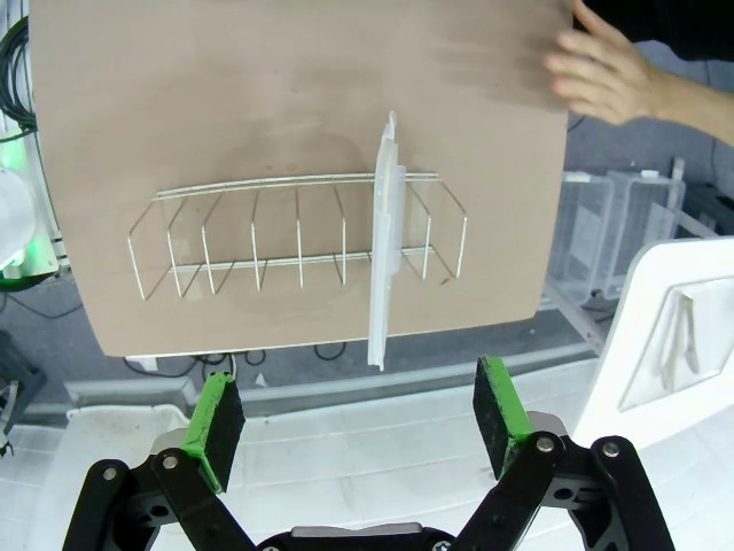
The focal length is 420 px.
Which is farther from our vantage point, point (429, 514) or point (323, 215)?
point (429, 514)

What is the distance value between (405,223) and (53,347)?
1.883 metres

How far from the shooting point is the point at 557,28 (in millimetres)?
366

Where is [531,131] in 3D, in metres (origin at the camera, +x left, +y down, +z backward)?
(-0.178, -0.166, -0.420)

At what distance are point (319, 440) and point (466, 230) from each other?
1.325 m

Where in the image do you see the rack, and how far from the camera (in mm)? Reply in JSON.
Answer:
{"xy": [298, 237], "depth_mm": 439}

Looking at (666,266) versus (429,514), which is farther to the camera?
(429,514)

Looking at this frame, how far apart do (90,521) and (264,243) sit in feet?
1.284

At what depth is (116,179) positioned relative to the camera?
38.5 centimetres

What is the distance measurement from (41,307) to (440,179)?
70.63 inches

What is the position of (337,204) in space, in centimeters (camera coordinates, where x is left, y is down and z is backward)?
(3.5, -8.1, -43.5)

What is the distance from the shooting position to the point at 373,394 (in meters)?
1.757

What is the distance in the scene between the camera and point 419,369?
69.05 inches

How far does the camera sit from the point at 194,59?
0.344 meters

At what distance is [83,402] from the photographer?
5.444ft

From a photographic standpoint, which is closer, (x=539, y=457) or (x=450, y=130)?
(x=539, y=457)

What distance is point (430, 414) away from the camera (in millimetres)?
1645

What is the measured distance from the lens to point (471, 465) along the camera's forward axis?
1.416 meters
